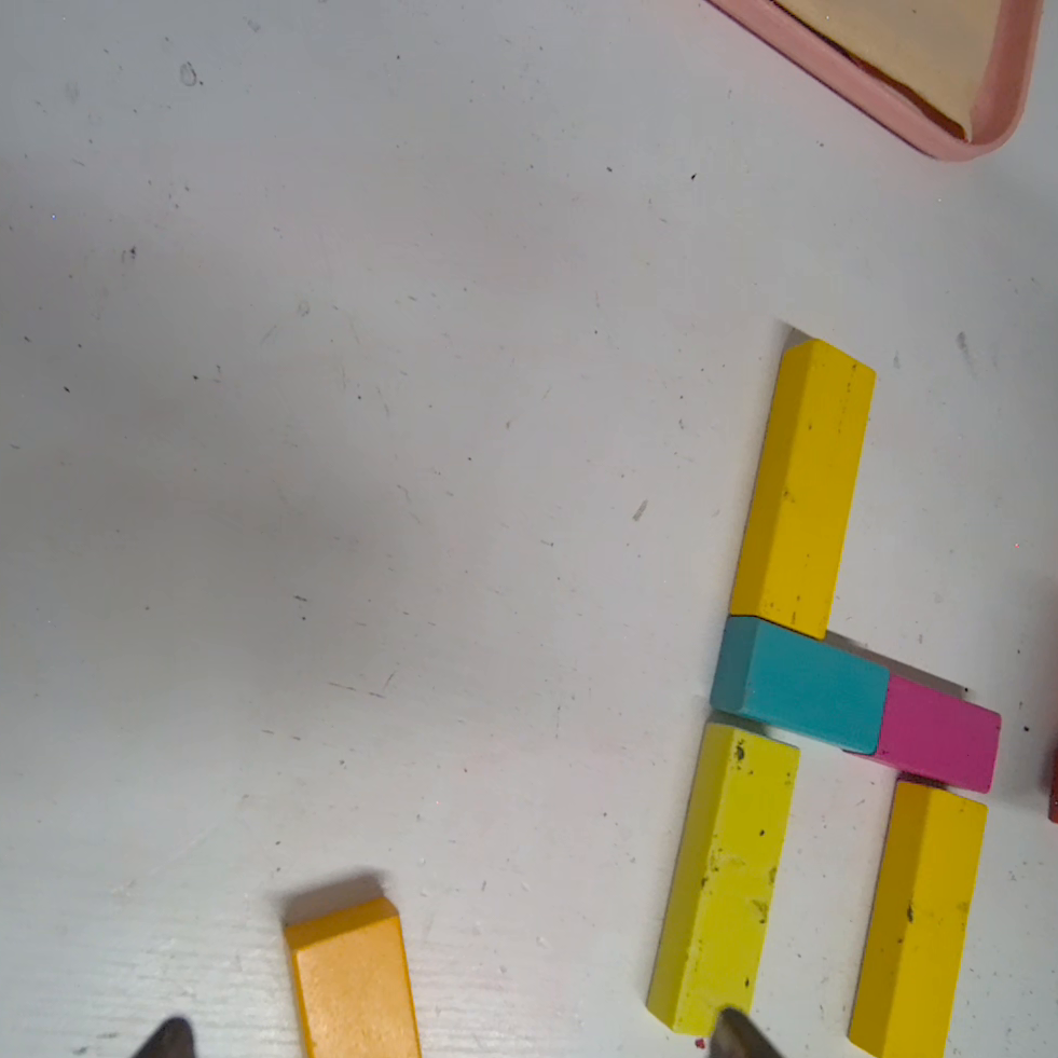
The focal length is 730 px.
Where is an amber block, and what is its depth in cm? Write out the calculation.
Location: (358, 1042)
Edge pixels: (305, 1050), (419, 1033)
Size in the image = sqrt((419 - 305)^2 + (1050 - 1033)^2) = 115 px
Physical size ≈ 2.9 cm
Distance = focal length * physical size / size in the image = 730 * 2.9 / 115 = 18.4 cm
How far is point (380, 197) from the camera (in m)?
0.201
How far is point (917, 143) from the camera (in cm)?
26.7
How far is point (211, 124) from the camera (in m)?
0.186
